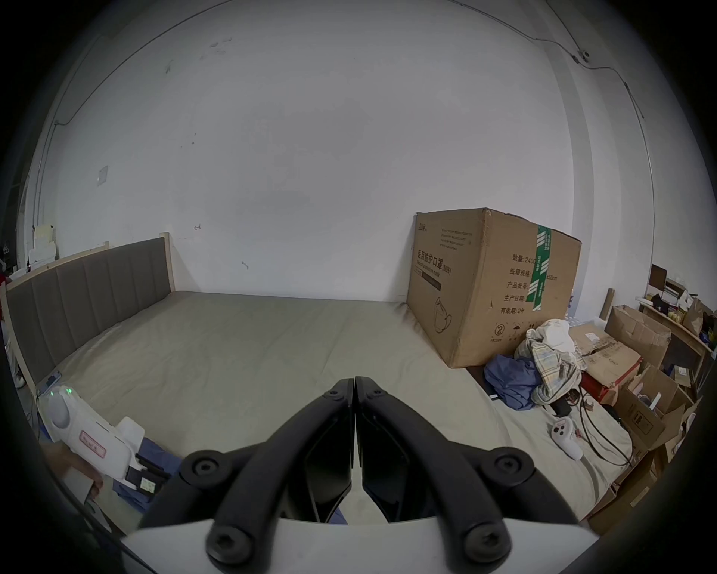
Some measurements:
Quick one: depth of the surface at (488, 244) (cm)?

That's 49.8 cm.

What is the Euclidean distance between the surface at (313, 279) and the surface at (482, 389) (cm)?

Close to 93.8 cm.

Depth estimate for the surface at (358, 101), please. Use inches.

The camera is 33.5 in from the surface at (358, 101).

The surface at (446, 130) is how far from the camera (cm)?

About 91.4 cm from the camera.

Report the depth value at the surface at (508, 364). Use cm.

Roughly 51.7 cm from the viewpoint.

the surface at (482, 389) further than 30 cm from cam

yep

